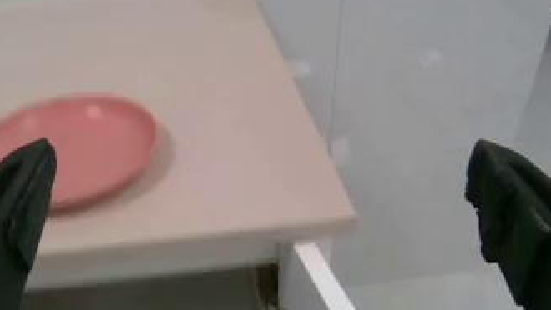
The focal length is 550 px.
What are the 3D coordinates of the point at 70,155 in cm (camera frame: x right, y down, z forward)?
(-19.1, 0.1, 48.5)

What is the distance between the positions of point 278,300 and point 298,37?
0.60 m

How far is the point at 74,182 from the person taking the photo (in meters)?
0.45

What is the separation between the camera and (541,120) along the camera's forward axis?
1.71 m

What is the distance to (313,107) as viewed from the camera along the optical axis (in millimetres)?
1093

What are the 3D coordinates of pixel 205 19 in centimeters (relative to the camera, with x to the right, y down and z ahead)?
(-9.7, -18.3, 72.9)

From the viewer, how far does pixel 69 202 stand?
1.357 ft

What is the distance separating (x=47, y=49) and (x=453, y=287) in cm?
104.5

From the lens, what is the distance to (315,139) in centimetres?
50.0

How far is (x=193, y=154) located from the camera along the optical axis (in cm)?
48.3

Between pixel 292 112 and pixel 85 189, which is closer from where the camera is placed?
pixel 85 189

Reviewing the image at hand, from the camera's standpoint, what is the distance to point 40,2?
80.3 cm

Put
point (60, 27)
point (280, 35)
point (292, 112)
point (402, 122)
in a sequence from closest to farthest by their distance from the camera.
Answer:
point (292, 112)
point (60, 27)
point (280, 35)
point (402, 122)

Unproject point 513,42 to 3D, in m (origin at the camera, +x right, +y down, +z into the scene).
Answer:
(0.455, -0.217, 1.096)

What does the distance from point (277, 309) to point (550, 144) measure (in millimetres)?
1389

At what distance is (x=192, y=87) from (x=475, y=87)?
76.0 cm

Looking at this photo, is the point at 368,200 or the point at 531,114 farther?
the point at 531,114

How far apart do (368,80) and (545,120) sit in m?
0.89

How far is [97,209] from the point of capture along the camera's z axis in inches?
16.72

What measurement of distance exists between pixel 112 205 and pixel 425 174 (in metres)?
0.98

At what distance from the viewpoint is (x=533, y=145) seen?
5.344 ft

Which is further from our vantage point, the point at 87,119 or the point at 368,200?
the point at 368,200

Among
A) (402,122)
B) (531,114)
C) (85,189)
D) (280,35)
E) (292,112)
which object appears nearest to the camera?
(85,189)
